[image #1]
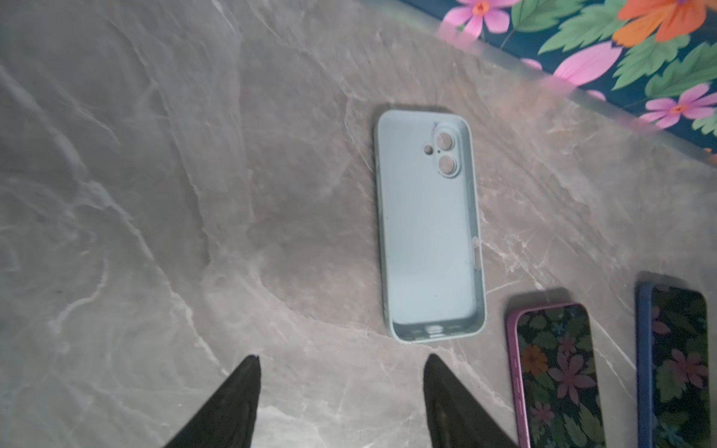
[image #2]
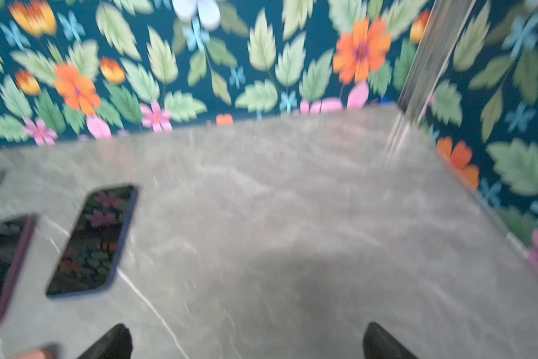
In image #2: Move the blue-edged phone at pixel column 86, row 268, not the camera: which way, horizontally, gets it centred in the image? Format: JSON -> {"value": "right"}
